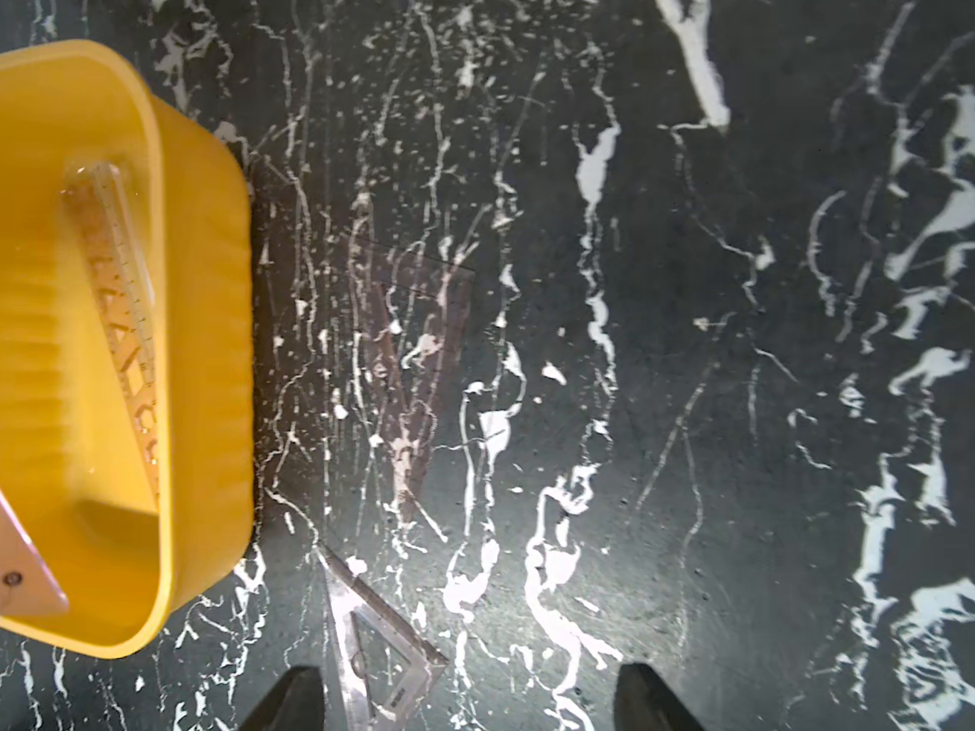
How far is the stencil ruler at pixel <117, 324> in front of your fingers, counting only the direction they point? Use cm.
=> 22 cm.
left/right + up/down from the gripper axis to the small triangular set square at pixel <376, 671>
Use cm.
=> Left 5 cm, down 14 cm.
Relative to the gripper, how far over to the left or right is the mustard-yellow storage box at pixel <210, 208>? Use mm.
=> Left 118 mm.
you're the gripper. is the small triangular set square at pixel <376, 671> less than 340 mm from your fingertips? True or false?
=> True.
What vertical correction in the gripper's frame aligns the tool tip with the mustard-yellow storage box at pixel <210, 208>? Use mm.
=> Up 61 mm.
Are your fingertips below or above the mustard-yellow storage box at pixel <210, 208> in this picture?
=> Below.
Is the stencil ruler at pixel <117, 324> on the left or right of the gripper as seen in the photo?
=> Left.
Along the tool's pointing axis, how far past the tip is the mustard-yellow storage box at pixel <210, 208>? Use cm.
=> 17 cm.
